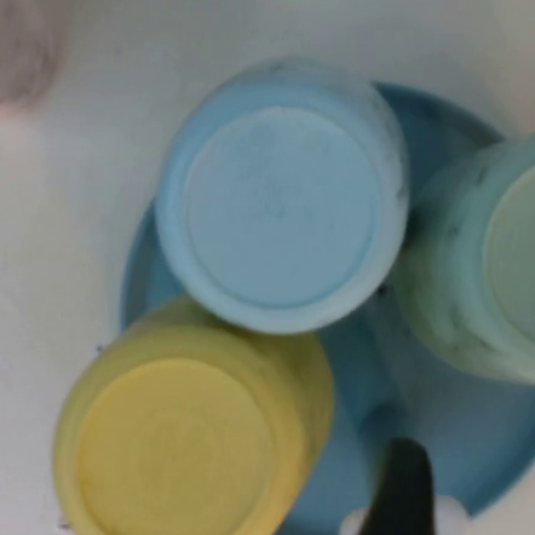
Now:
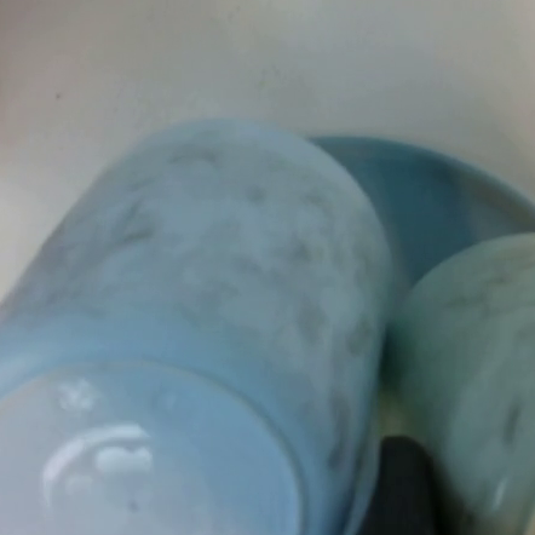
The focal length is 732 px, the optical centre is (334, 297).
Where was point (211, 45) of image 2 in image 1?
[234, 15]
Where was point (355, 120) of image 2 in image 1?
[345, 69]
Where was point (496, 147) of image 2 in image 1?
[451, 86]
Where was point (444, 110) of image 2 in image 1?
[412, 60]
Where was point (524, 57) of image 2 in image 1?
[469, 20]
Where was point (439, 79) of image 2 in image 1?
[407, 37]
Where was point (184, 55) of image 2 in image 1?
[214, 22]
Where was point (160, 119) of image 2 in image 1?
[195, 71]
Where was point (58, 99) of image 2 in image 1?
[116, 57]
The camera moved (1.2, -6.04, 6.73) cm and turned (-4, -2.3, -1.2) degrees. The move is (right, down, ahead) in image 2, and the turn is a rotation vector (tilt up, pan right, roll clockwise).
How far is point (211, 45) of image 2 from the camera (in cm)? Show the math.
Same point in image 1: (234, 15)
Lens distortion: small
With the camera's turn undone = (234, 15) rotated by (4, 2.3, 1.2) degrees = (268, -46)
Disparity in y = -46 - 45 = -91 px
Pixels from centre = -46 - 297 = -343 px
Depth = (focal length × move down - pixels from centre × move ahead) / disparity = (732 × (-6.04) - (-343) × 6.73) / (-91) = (-4421.28 - (-2308.39)) / (-91) = -2112.89 / (-91) = 23.2 cm
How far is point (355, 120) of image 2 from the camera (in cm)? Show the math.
Same point in image 1: (345, 69)
Lens distortion: small
With the camera's turn undone = (345, 69) rotated by (4, 2.3, 1.2) degrees = (381, 12)
Disparity in y = 12 - 120 = -108 px
Pixels from centre = 12 - 297 = -285 px
Depth = (focal length × move down - pixels from centre × move ahead) / disparity = (732 × (-6.04) - (-285) × 6.73) / (-108) = (-4421.28 - (-1918.05)) / (-108) = -2503.23 / (-108) = 23.2 cm
